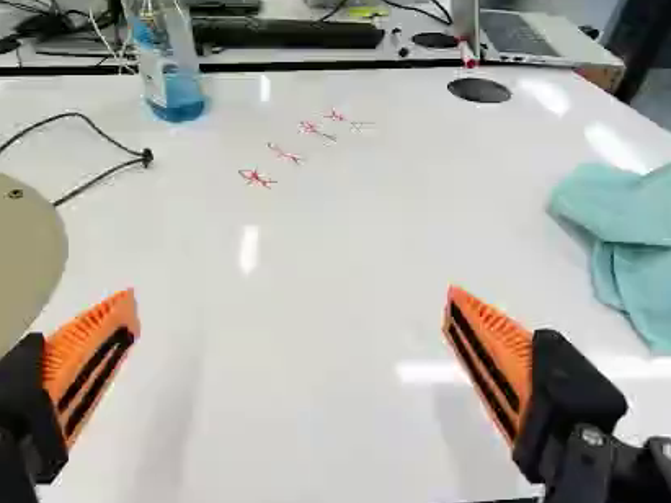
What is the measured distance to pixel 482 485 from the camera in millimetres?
225

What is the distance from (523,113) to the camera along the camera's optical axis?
558mm

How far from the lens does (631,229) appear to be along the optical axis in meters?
0.34

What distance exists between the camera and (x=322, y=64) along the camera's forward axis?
652mm

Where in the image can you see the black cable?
(137, 154)

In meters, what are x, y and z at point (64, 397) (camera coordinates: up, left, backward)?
(-0.047, 0.087, -0.120)

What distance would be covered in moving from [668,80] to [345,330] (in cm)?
328.4

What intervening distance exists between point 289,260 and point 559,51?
676 millimetres

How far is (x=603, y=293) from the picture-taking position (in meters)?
0.33

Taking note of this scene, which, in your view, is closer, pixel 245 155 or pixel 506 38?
pixel 245 155

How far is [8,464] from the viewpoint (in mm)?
94

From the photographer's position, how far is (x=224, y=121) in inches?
19.07

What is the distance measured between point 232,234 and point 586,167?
1.213 feet

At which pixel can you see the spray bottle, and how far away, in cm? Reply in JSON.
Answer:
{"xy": [164, 54], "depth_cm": 39.0}

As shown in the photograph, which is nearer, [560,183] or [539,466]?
[539,466]

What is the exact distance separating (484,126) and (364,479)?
0.45m

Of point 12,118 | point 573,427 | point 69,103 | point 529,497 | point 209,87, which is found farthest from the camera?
point 209,87

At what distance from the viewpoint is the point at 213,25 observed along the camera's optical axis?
0.66 m

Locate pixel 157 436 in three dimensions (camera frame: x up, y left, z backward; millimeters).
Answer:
(-104, 101, -219)
